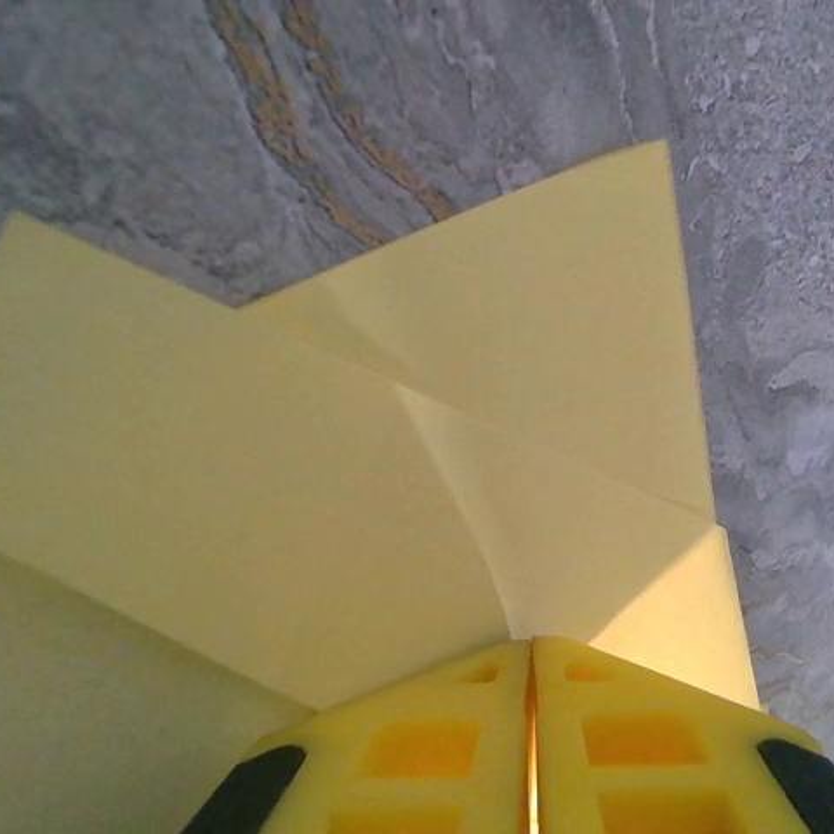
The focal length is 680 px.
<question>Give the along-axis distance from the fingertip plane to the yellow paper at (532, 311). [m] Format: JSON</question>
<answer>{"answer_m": 0.008}</answer>
